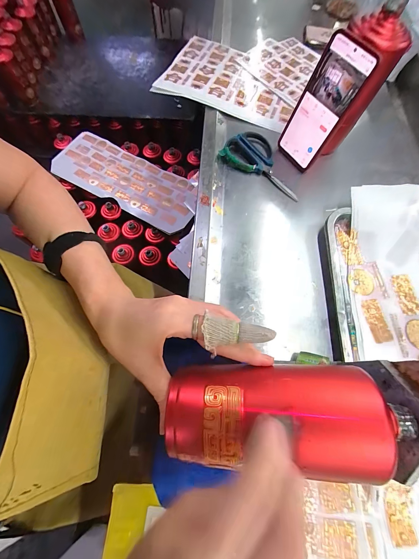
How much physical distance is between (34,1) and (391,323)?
168.0 centimetres

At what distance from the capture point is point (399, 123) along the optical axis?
0.556 meters

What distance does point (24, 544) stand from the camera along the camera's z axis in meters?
0.698

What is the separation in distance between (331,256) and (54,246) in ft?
1.203

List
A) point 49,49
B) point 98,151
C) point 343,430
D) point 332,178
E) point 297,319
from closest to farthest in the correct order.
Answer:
1. point 343,430
2. point 297,319
3. point 332,178
4. point 98,151
5. point 49,49

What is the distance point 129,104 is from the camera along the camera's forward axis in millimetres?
1017

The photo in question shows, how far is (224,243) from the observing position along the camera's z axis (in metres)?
0.380

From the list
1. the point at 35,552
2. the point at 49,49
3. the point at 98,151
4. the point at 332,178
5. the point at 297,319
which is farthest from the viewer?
the point at 49,49

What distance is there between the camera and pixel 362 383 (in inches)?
7.75

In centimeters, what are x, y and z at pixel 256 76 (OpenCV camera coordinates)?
(10.5, -45.9, 54.7)

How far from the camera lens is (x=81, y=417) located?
17.6 centimetres

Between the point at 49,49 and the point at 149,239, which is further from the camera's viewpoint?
the point at 49,49

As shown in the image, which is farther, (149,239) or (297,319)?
(149,239)

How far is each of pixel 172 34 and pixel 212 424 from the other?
6.273 feet

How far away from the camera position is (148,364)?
212 millimetres

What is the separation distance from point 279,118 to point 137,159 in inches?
25.09

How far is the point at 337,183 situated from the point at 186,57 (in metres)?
0.424

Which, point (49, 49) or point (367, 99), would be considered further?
point (49, 49)

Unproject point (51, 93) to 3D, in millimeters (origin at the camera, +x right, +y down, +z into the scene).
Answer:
(-678, -797, 1038)

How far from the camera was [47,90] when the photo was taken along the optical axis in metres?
1.037

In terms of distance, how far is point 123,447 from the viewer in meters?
0.371

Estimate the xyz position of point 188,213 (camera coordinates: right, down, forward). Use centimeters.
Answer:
(-7.4, -22.6, 83.5)

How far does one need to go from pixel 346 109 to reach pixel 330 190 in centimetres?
12.3
